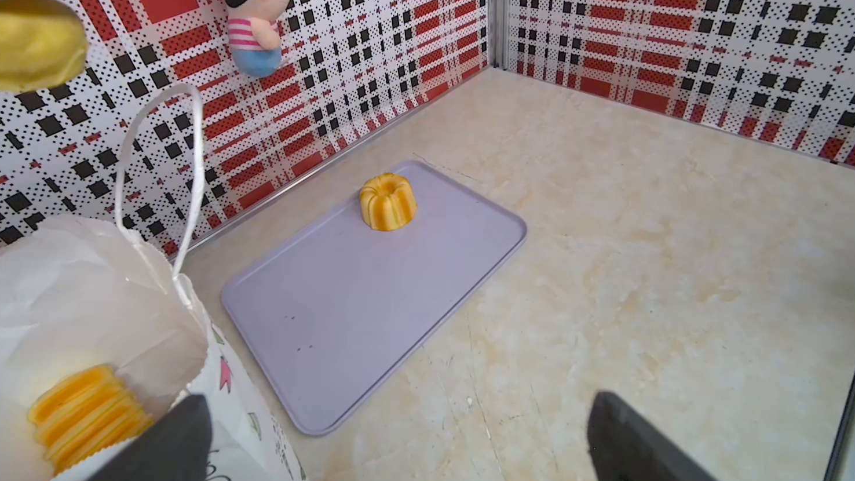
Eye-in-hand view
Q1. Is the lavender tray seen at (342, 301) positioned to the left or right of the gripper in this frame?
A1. Left

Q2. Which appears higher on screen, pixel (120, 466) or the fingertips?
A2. The fingertips

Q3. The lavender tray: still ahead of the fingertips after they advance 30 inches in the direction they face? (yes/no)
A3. No

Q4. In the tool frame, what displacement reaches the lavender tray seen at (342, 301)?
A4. Left: 2.8 inches, then down: 10.4 inches, then forward: 13.2 inches

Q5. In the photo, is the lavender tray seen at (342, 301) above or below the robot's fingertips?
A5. Above

